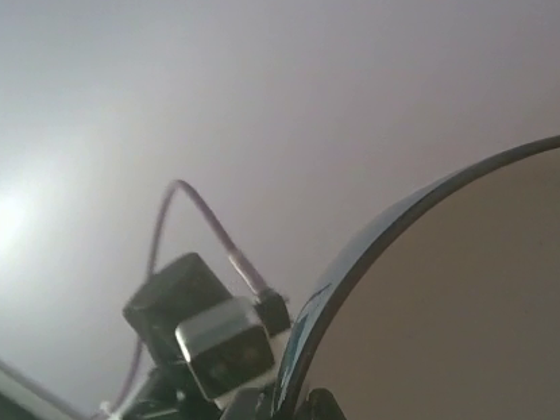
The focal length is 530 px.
In this photo, does the surface at column 390, row 127 lie less than 1600 mm from the point the shot was taken from? Return a boolean.
=> true
The surface at column 363, row 181 vs the surface at column 370, row 239: how much deeper into the scene is the first? [mm]
=> The range offset of the surface at column 363, row 181 beyond the surface at column 370, row 239 is 682 mm.
Distance between the surface at column 363, row 181 and the surface at column 417, row 242 please
[mm]
=> The estimated distance from the surface at column 417, row 242 to the surface at column 363, row 181 is 671 mm.
How far does the surface at column 499, row 126 sit from the surface at column 282, row 199? [mm]
=> The segment joining the surface at column 282, row 199 and the surface at column 499, row 126 has a length of 322 mm.
Depth-wise, the surface at column 499, row 126 or the surface at column 417, row 242: which comes first?
=> Depth-wise, of the surface at column 499, row 126 and the surface at column 417, row 242, the nearer is the surface at column 417, row 242.
Is the surface at column 320, row 73 more than 1600 mm from where the picture was taken? Return a boolean.
=> false
quick q: the surface at column 282, row 199 under 1000 mm from the cam? Return a boolean.
=> true
Between the surface at column 320, row 73 and the surface at column 390, row 127, how far is it? [mm]
=> The distance of the surface at column 390, row 127 from the surface at column 320, row 73 is about 124 mm.
